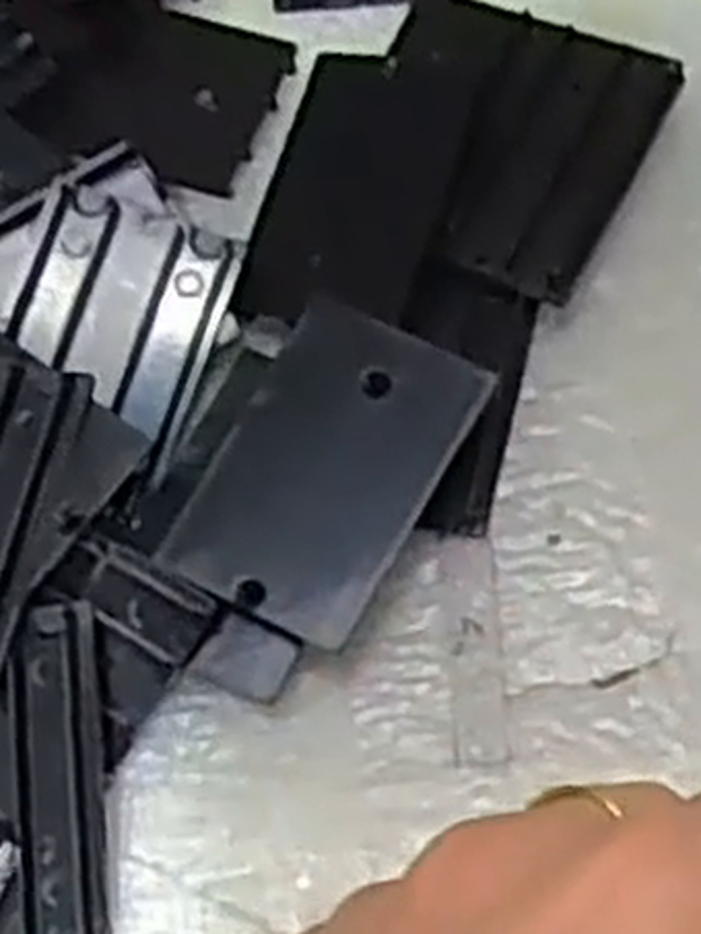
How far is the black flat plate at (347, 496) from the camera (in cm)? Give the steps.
Opposite edges: (411, 335), (247, 614)
True size ~ 5.4 cm
Apparent size = sqrt((411 - 247)**2 + (614 - 335)**2) = 324 px
Focal length ~ 1610 px
Depth = focal length * true size / apparent size = 1610 * 5.4 / 324 = 26.8 cm
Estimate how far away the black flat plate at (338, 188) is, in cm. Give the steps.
Opposite edges: (385, 61), (292, 319)
True size ~ 5.0 cm
Apparent size = sqrt((385 - 292)**2 + (319 - 61)**2) = 274 px
Depth = focal length * true size / apparent size = 1610 * 5.0 / 274 = 29.4 cm
